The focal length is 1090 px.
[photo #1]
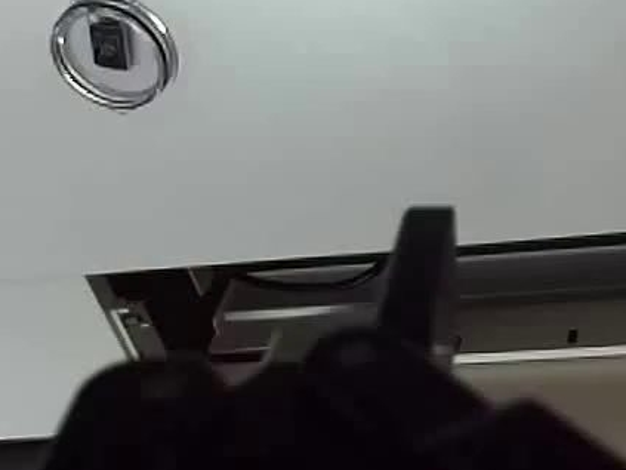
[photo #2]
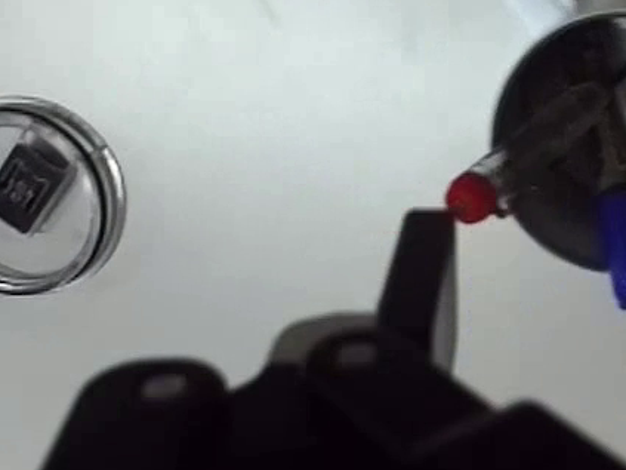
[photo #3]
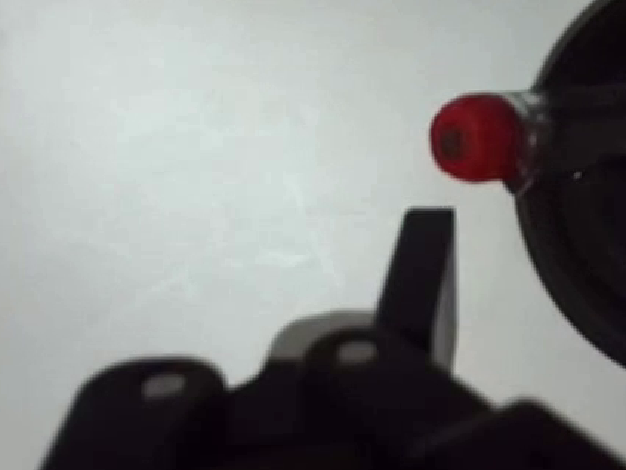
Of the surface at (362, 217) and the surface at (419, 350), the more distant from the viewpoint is the surface at (362, 217).
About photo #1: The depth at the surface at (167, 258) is 0.881 meters.
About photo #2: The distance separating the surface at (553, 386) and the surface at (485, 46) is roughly 0.147 meters.
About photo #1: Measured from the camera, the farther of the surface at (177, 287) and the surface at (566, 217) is the surface at (177, 287).
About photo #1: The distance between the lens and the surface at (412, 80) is 0.723 meters.
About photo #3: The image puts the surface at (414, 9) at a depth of 0.296 meters.
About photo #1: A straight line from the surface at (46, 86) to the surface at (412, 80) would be 0.258 meters long.
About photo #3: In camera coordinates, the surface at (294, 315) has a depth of 0.309 meters.
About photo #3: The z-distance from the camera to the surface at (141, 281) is 0.320 meters.
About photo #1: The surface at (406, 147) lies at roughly 0.760 meters from the camera.
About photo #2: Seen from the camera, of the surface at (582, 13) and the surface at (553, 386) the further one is the surface at (553, 386).
